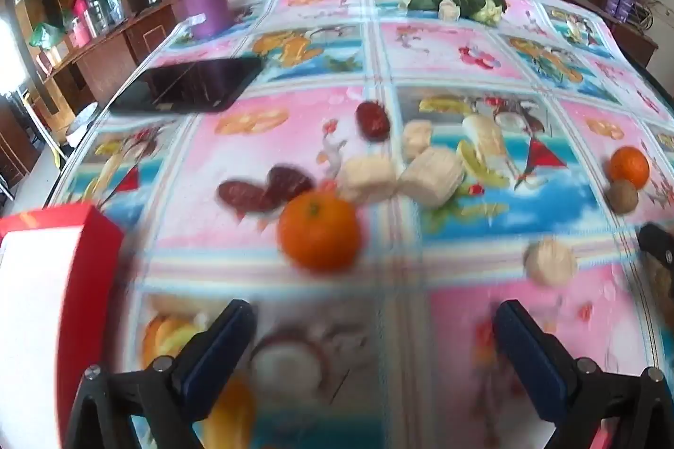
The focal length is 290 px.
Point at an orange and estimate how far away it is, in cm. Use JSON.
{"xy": [319, 226], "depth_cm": 10.5}
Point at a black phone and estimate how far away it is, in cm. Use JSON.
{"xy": [208, 85], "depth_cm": 19.4}
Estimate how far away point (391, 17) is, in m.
0.29
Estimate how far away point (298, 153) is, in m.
0.16
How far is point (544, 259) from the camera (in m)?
0.11
